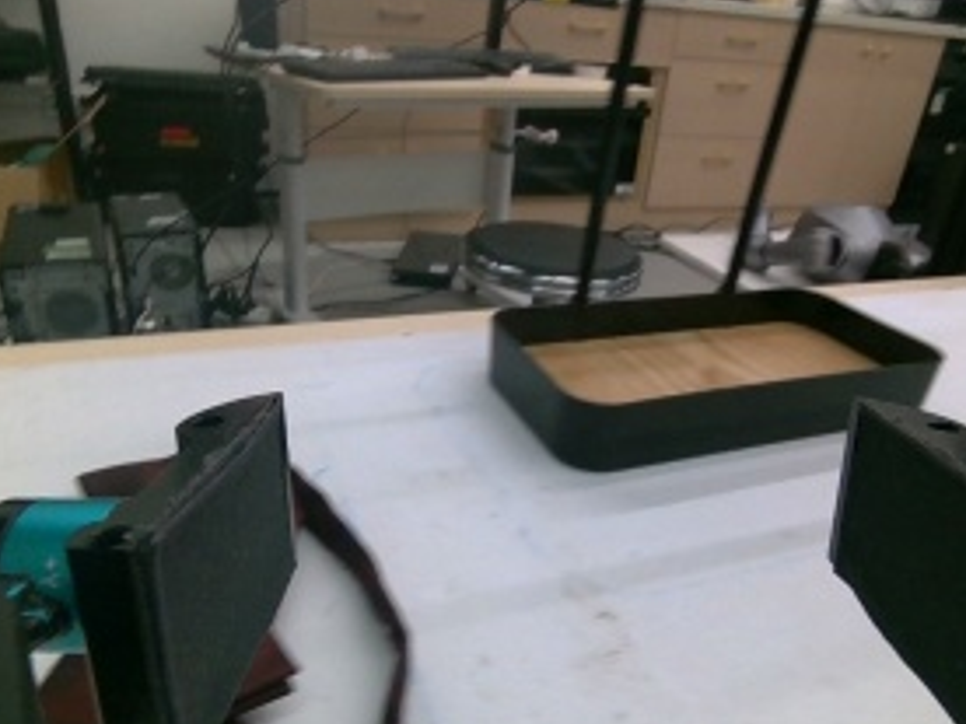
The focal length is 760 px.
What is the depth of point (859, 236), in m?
2.380
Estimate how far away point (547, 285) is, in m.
1.222
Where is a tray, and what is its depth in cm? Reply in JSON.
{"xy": [656, 379], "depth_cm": 35.5}
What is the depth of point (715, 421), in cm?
30.6
